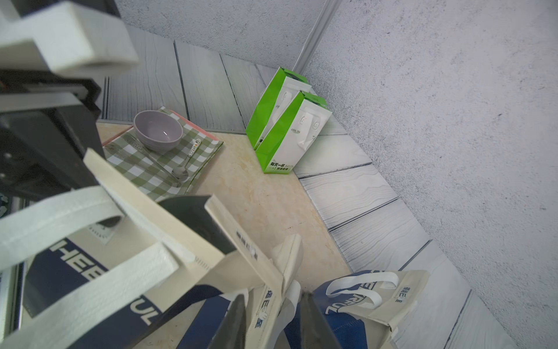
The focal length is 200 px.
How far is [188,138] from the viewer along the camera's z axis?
1.970 feet

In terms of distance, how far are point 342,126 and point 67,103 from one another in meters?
0.638

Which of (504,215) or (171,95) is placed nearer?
(504,215)

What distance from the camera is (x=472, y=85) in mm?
412

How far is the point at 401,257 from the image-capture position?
21.35 inches

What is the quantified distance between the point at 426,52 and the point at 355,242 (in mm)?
506

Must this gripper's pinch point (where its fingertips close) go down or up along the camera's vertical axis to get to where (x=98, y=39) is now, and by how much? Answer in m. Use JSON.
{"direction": "up", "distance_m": 0.115}

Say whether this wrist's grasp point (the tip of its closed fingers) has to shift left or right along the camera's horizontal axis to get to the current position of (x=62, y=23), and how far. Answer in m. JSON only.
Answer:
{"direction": "left", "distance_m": 0.098}

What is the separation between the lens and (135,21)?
0.456 metres

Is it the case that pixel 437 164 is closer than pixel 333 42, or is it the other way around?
pixel 437 164

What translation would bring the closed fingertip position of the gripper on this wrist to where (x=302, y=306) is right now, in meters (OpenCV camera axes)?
(0.011, -0.001, -0.009)

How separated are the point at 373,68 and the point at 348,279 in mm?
532

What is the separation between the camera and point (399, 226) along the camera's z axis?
1.781ft

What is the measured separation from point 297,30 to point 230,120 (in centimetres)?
36.0

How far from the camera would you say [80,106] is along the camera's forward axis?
14.6 centimetres

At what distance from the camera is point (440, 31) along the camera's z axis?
441 millimetres

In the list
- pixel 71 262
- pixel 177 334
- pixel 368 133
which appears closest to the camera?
pixel 71 262

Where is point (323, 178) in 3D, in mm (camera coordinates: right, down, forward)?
(175, -22, 708)

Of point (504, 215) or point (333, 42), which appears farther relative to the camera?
point (333, 42)

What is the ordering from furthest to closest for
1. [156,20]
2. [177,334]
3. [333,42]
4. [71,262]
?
[333,42] > [156,20] > [177,334] > [71,262]

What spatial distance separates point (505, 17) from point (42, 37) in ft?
2.148

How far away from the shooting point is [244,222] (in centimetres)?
53.7

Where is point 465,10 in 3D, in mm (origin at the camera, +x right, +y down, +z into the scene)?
(396, -342, 408)

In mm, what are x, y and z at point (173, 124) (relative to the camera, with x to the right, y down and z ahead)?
(-288, -162, 555)

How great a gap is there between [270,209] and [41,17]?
1.787ft

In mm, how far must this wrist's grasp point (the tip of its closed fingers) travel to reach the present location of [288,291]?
176

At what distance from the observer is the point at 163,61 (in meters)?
0.528
